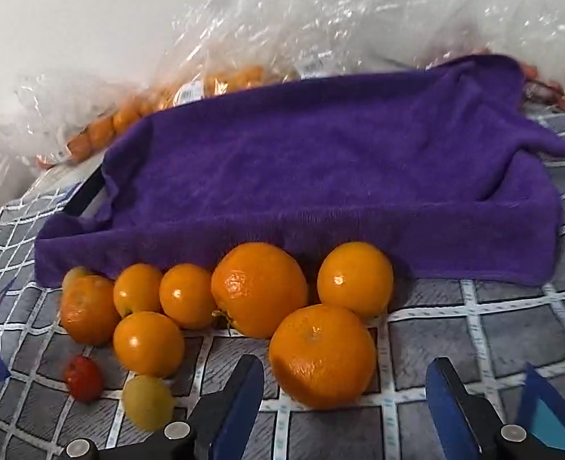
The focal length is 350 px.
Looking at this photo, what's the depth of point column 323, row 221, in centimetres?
15.4 centimeters

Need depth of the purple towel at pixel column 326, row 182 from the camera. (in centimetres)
22.8 centimeters

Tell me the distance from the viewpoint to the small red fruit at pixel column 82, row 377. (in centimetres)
14.6 centimeters

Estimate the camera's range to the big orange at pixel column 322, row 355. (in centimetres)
11.5 centimeters

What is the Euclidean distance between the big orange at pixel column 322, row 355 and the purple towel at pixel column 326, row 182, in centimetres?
13.5 centimeters

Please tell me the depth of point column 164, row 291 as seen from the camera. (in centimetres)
16.5 centimeters

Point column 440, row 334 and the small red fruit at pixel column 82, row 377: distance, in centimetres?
17.3 centimeters

